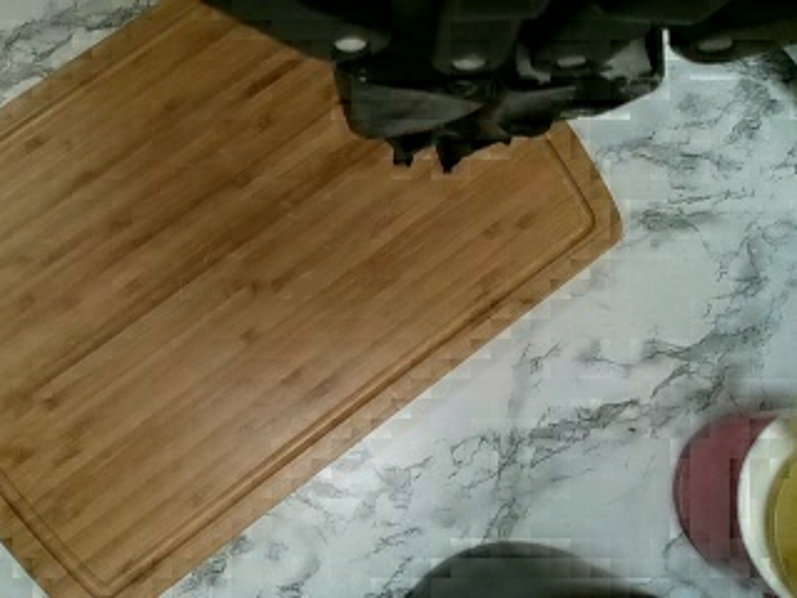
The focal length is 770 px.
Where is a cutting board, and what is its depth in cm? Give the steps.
Position in the image: (227, 325)
Endpoints: (75, 62), (362, 435)
Apparent size = √((362 − 75)² + (435 − 62)²) = 471 px
Physical size ≈ 29.2 cm
Depth = focal length × physical size / apparent size = 770 × 29.2 / 471 = 47.7 cm
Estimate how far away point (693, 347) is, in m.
0.475
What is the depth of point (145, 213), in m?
0.469
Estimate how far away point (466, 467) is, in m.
0.461
